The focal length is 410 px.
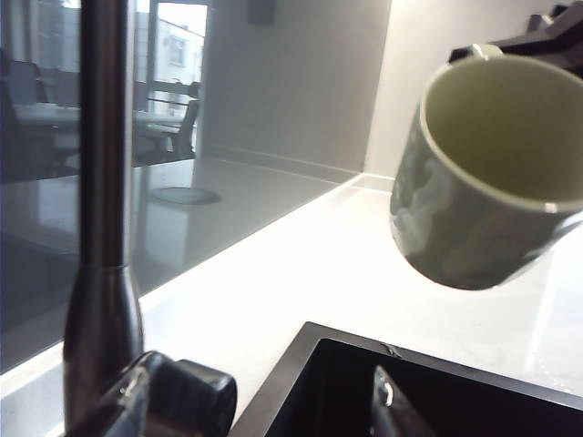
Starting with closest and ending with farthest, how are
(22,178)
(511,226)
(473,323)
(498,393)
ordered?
(511,226)
(22,178)
(498,393)
(473,323)

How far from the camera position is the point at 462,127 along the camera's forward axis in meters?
0.240

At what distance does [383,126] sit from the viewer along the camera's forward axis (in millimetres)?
1255

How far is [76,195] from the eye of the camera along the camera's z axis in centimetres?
29.6

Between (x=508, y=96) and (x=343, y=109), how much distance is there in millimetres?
740

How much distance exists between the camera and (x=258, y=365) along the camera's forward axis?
0.389 m

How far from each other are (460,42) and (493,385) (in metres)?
1.019

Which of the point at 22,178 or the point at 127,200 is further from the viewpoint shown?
the point at 22,178

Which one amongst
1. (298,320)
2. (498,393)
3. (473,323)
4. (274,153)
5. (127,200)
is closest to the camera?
(127,200)

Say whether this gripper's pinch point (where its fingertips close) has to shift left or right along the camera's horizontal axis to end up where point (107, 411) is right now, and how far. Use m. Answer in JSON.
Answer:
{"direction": "left", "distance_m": 0.028}

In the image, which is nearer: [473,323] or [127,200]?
[127,200]

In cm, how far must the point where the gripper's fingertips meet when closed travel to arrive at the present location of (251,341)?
34.5

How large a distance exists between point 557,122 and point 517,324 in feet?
1.322

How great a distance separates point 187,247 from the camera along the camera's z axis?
45.3cm

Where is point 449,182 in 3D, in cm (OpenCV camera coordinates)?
(6.7, -1.6, 18.4)

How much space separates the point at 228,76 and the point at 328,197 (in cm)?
50.9

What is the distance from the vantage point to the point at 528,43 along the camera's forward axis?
27.0cm

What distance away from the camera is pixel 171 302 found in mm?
409

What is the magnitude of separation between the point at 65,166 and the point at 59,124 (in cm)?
2.8

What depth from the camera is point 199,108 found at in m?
0.425

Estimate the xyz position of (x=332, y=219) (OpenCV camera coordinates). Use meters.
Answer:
(0.078, 0.001, 0.961)

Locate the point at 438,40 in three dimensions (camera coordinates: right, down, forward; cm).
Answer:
(38.7, -49.8, 115.5)

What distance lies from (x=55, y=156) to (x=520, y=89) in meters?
0.285

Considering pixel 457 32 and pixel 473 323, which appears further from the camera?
pixel 457 32

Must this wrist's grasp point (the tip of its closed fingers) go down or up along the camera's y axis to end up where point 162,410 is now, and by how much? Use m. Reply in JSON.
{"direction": "down", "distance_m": 0.045}

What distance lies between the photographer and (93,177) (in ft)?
0.641

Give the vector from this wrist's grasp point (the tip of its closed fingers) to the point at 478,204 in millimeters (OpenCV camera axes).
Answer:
(87, -44, 85)
